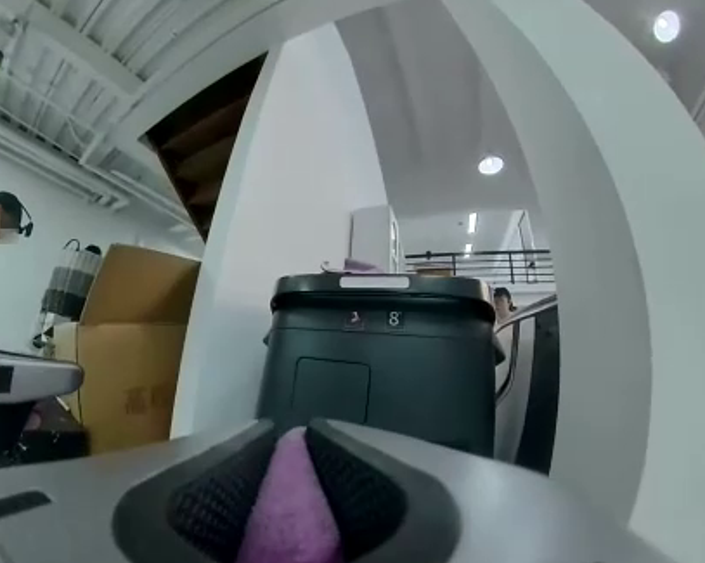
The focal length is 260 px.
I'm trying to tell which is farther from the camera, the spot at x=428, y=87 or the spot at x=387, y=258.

The spot at x=428, y=87.

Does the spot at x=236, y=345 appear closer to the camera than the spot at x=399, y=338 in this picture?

No.

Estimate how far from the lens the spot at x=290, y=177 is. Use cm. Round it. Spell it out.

One hundred eight centimetres.

